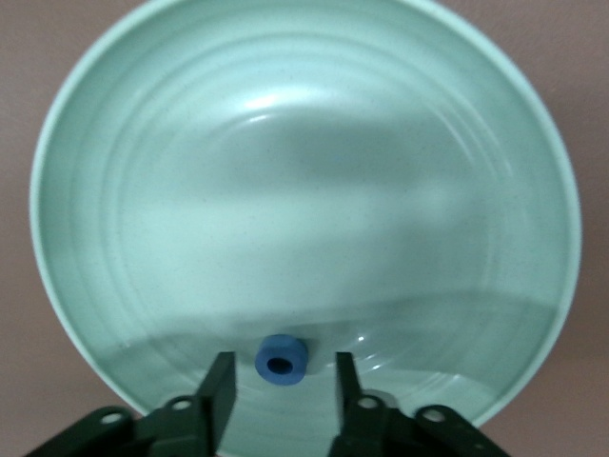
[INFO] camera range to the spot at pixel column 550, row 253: 0.13 metres
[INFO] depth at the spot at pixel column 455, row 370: 0.16 metres
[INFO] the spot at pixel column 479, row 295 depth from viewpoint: 0.15 metres
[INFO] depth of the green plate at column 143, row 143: 0.14 metres
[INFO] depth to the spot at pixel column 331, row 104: 0.13 metres
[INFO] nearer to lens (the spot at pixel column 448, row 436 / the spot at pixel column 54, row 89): the spot at pixel column 448, row 436
